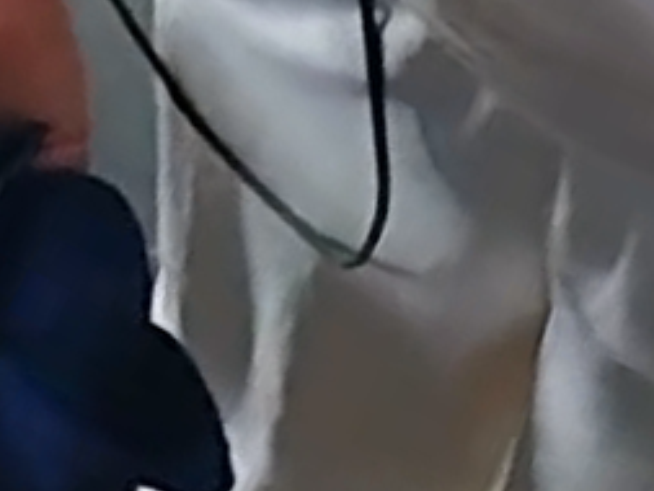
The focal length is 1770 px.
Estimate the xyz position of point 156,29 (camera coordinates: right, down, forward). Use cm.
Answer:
(-7.6, -9.6, 78.1)

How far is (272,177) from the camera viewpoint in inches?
30.24

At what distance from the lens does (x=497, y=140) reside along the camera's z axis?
58.1 centimetres

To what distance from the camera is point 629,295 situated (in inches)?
22.48

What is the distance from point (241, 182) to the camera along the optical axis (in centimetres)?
81.1

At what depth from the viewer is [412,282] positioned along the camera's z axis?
2.387 ft

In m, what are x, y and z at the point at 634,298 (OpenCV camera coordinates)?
(0.099, 0.017, 0.569)

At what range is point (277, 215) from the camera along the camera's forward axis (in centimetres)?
80.2

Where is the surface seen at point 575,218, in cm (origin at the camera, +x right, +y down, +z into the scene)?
(7.9, -0.9, 55.9)

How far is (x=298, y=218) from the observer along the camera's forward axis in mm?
778

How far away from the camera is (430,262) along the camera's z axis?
70.9 centimetres

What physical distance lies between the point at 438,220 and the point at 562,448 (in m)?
0.139

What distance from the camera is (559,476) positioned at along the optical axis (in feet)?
2.562
